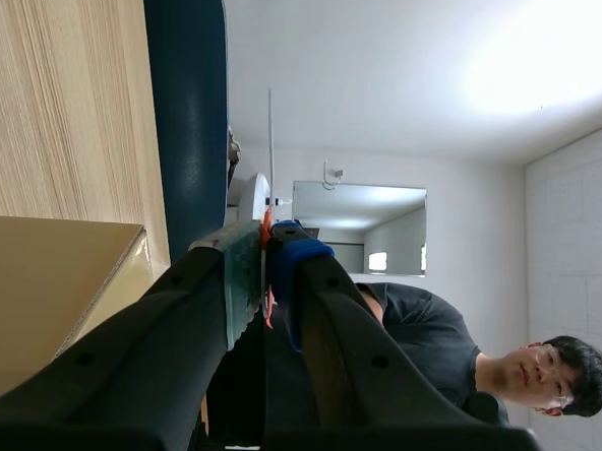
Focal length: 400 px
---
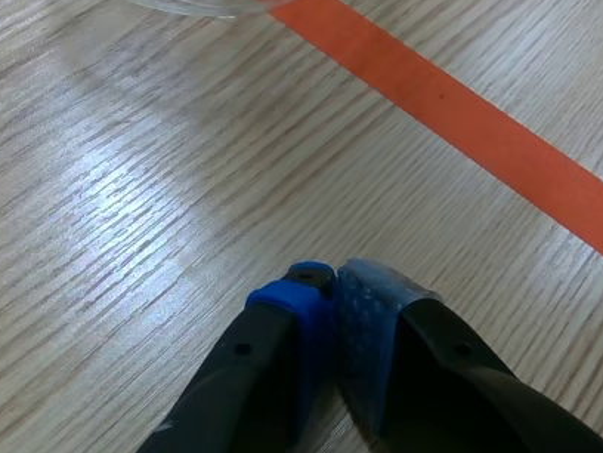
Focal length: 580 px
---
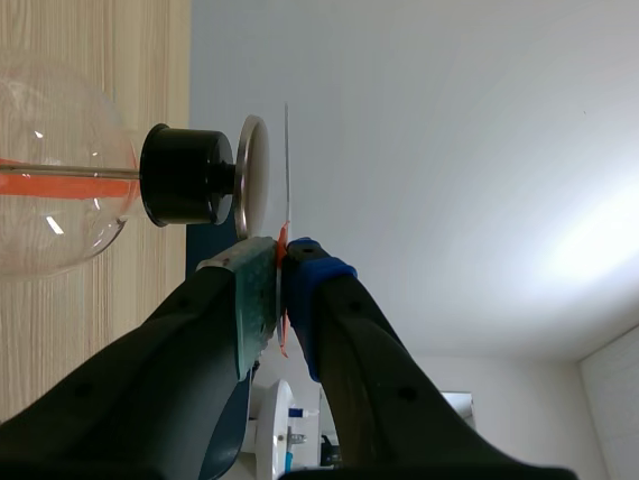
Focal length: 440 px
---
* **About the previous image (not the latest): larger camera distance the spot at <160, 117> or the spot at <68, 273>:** the spot at <160, 117>
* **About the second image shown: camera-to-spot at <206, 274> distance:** 13.0 cm
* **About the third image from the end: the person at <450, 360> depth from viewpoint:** 100.6 cm
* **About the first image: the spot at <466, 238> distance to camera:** 264.8 cm
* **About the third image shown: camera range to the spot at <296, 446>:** 244.9 cm
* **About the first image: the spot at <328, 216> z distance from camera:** 305.8 cm
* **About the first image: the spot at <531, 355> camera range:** 92.8 cm
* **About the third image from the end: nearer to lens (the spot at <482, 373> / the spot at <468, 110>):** the spot at <482, 373>
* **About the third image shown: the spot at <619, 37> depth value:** 96.1 cm
